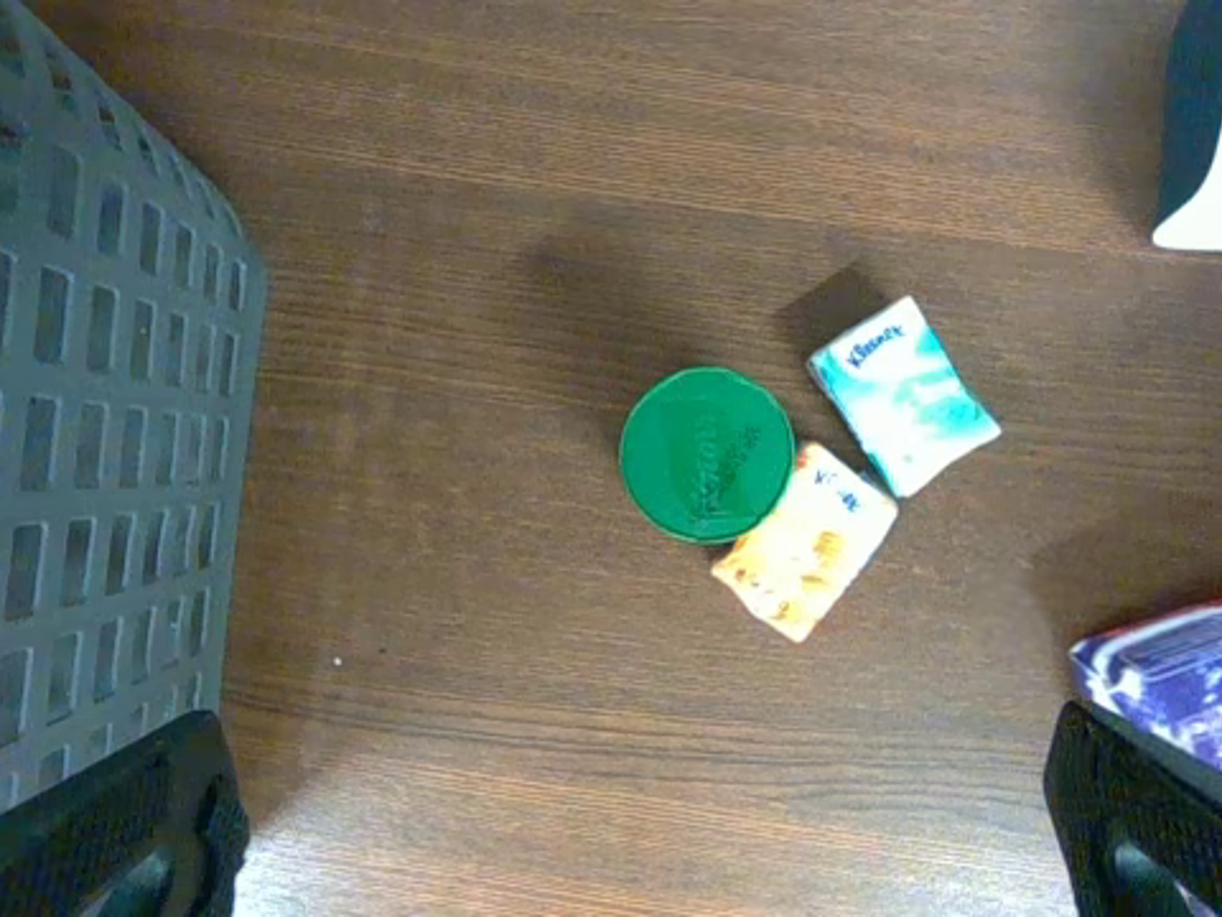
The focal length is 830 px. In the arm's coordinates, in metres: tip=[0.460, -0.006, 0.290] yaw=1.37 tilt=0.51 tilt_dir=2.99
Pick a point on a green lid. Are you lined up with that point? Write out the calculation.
Green lid: at (709, 447)
Where the gripper would land: (665, 562)
Error right in the picture ≈ 0.018 m
Error up in the picture ≈ 0.049 m
Picture right, in the arm's axes = (cos(yaw), sin(yaw)) = (cos(1.37), sin(1.37)) = (0.199, 0.980)
Picture up, in the arm's axes = (-sin(yaw), cos(yaw)) = (-0.980, 0.199)
Move = error right * picture right + error up * picture up = 0.018 * (0.199, 0.980) + 0.049 * (-0.980, 0.199) = (-0.044, 0.027) m
Target = tip + move = (0.460, -0.006) + (-0.044, 0.027) = (0.416, 0.021) m
Length of the move = sqrt((-0.044)^2 + 0.027^2) = 0.052 m
Lined up (within 0.02 m)? 0.052 >= 0.02, so no
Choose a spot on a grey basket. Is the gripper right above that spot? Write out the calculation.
Grey basket: at (47, 271)
Where the gripper would land: (665, 562)
Error right in the picture ≈ -0.180 m
Error up in the picture ≈ 0.095 m
Picture right, in the arm's axes = (cos(yaw), sin(yaw)) = (cos(1.37), sin(1.37)) = (0.199, 0.980)
Picture up, in the arm's axes = (-sin(yaw), cos(yaw)) = (-0.980, 0.199)
Move = error right * picture right + error up * picture up = -0.180 * (0.199, 0.980) + 0.095 * (-0.980, 0.199) = (-0.129, -0.157) m
Target = tip + move = (0.460, -0.006) + (-0.129, -0.157) = (0.331, -0.163) m
Length of the move = sqrt((-0.129)^2 + (-0.157)^2) = 0.203 m
Lined up (within 0.02 m)? 0.203 >= 0.02, so no
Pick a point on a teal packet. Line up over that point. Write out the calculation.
Teal packet: at (884, 373)
Where the gripper would land: (665, 562)
Error right in the picture ≈ 0.096 m
Error up in the picture ≈ 0.085 m
Picture right, in the arm's axes = (cos(yaw), sin(yaw)) = (cos(1.37), sin(1.37)) = (0.199, 0.980)
Picture up, in the arm's axes = (-sin(yaw), cos(yaw)) = (-0.980, 0.199)
Move = error right * picture right + error up * picture up = 0.096 * (0.199, 0.980) + 0.085 * (-0.980, 0.199) = (-0.064, 0.111) m
Target = tip + move = (0.460, -0.006) + (-0.064, 0.111) = (0.396, 0.105) m
Length of the move = sqrt((-0.064)^2 + 0.111^2) = 0.128 m
Lined up to begin with (within 0.02 m)? 0.128 >= 0.02, so no
